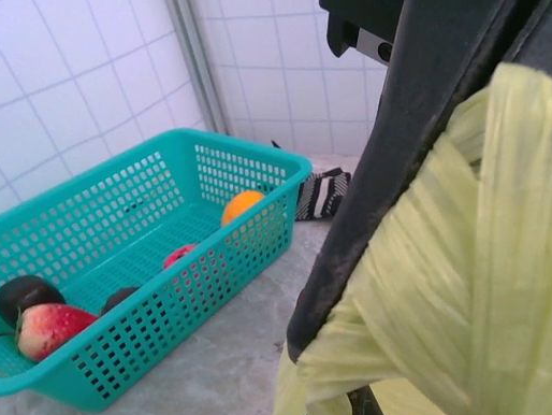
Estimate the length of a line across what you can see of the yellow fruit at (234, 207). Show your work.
Actual size ≈ 4.8 cm
Edges: (222, 216), (256, 191)
Size in pixels = √((256 − 222)² + (216 − 191)²) = 42 px
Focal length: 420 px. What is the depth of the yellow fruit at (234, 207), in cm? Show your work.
Distance = focal length × actual size / size in pixels = 420 × 4.8 / 42 = 48.0 cm
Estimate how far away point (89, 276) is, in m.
0.52
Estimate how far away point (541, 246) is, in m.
0.06
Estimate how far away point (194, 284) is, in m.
0.40
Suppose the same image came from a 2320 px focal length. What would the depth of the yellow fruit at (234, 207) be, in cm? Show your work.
Distance = focal length × actual size / size in pixels = 2320 × 4.8 / 42 = 265.1 cm
